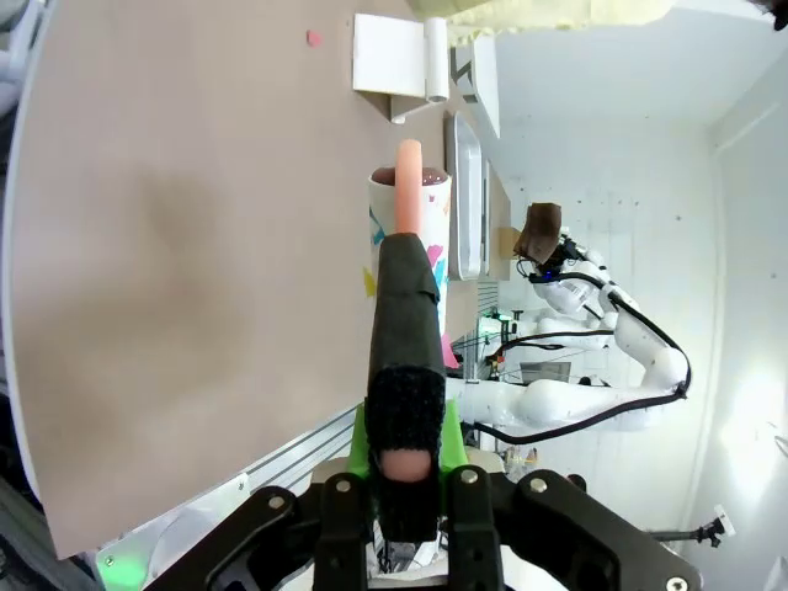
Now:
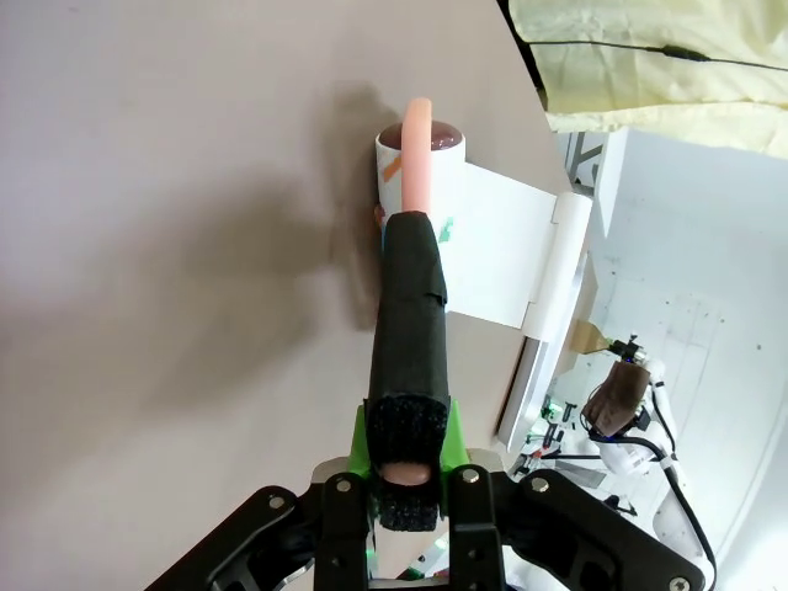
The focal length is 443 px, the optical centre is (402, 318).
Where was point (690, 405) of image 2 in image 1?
[630, 287]
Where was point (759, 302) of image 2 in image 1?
[665, 177]
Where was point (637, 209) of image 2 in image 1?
[528, 127]
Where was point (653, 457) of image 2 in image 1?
[595, 289]
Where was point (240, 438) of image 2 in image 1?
[288, 127]
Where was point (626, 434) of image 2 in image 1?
[560, 268]
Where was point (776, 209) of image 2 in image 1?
[657, 90]
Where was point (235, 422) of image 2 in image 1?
[286, 114]
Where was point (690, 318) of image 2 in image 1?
[605, 209]
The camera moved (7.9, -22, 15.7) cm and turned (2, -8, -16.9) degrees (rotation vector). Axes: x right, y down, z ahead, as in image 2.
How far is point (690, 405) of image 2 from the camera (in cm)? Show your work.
In image 1: (630, 287)
Lens distortion: too large to triangulate
Depth ~ 321.8 cm
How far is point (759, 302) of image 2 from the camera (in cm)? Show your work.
In image 1: (665, 177)
Lens distortion: too large to triangulate
Depth ~ 300.6 cm
